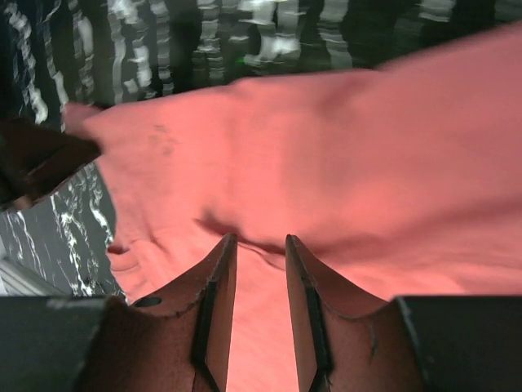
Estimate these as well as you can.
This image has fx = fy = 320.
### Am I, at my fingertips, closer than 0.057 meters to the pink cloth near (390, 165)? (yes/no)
No.

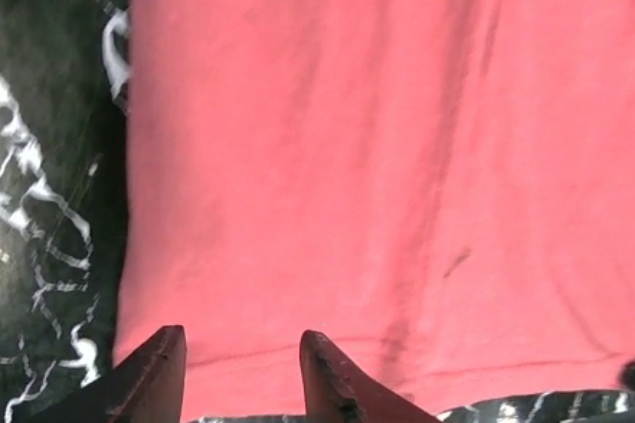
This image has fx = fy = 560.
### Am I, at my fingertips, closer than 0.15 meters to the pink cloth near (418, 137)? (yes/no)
Yes.

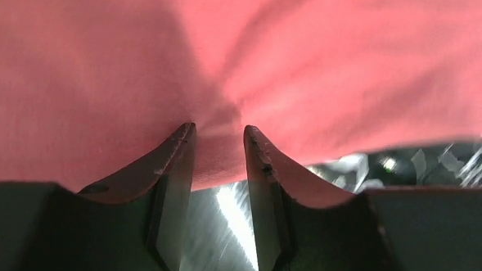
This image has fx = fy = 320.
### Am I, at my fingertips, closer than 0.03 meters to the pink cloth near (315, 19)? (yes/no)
No.

